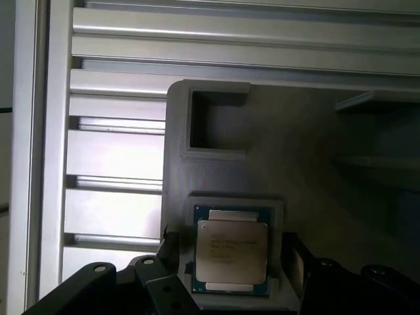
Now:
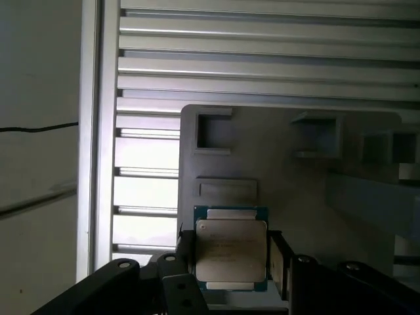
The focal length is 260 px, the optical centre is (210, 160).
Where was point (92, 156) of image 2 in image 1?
[33, 158]
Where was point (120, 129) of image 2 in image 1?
[77, 118]
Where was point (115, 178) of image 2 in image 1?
[68, 191]
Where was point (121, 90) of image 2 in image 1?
[80, 60]
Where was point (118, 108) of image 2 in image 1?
[72, 87]
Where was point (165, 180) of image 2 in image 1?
[143, 196]
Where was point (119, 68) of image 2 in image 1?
[75, 25]
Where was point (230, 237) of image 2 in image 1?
moved
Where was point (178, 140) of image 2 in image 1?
[162, 135]
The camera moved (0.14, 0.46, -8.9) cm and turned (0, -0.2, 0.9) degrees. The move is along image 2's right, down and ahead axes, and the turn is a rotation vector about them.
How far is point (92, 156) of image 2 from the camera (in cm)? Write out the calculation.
In image 1: (33, 158)
Lens distortion: small
With the camera's turn undone = (33, 158) rotated by (0, 0.2, -0.9) degrees = (34, 161)
Shift in x = 34 - 92 = -58 px
Pixels from centre = 34 - 210 = -176 px
Depth = (focal length × move right - pixels from centre × move ahead) / shift = (260 × 0.14 - (-176) × (-8.9)) / (-58) = (36.4 - 1566.4) / (-58) = -1530 / (-58) = 26.4 cm
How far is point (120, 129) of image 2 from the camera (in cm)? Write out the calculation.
In image 1: (77, 118)
Lens distortion: small
With the camera's turn undone = (77, 118) rotated by (0, 0.2, -0.9) degrees = (78, 120)
Shift in x = 78 - 120 = -42 px
Pixels from centre = 78 - 210 = -132 px
Depth = (focal length × move right - pixels from centre × move ahead) / shift = (260 × 0.14 - (-132) × (-8.9)) / (-42) = (36.4 - 1174.8) / (-42) = -1138.4 / (-42) = 27.1 cm
